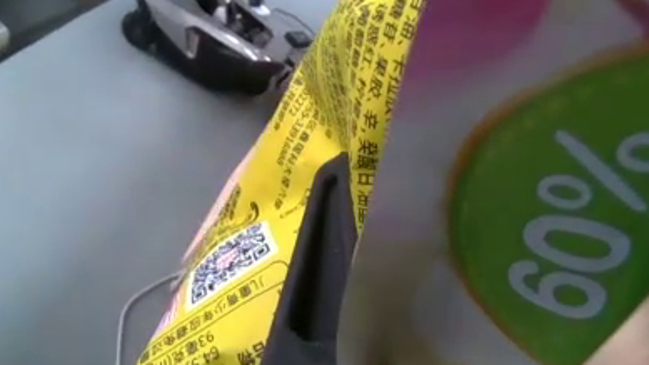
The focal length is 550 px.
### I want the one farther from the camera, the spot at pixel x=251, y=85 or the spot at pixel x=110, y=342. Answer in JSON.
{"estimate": "spot at pixel x=251, y=85"}

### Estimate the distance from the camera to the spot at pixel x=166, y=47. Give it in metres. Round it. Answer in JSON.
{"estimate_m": 2.1}

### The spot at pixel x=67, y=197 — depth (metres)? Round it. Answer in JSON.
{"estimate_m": 1.4}

